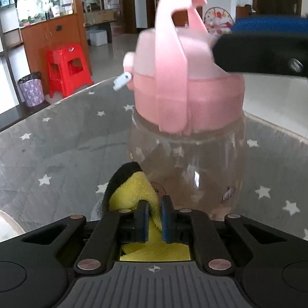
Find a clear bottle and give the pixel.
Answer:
(186, 169)

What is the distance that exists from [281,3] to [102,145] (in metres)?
4.788

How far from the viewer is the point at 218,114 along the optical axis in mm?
144

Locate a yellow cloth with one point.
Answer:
(132,192)

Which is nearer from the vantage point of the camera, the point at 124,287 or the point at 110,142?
the point at 124,287

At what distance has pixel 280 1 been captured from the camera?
3078 mm

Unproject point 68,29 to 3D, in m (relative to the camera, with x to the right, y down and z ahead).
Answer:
(-0.938, -1.348, 2.017)

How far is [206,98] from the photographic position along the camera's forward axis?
136 millimetres

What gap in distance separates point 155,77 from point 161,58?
13mm

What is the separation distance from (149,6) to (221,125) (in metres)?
5.090

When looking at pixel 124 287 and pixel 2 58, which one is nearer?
pixel 124 287

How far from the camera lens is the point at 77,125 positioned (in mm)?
423

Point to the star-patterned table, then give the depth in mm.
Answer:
(42, 148), 372 mm

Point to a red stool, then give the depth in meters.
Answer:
(67, 69), 1.863 meters

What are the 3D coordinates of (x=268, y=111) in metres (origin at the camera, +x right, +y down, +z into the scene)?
(1.057, -0.386, 1.837)

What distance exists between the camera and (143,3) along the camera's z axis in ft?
13.795

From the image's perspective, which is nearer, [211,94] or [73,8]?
[211,94]

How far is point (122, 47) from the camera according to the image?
365.9 centimetres

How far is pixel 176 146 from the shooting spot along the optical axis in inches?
6.12

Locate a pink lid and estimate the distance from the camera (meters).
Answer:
(186, 76), 0.123 meters

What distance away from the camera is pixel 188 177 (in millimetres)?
165

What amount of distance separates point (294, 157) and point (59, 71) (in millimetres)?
2155
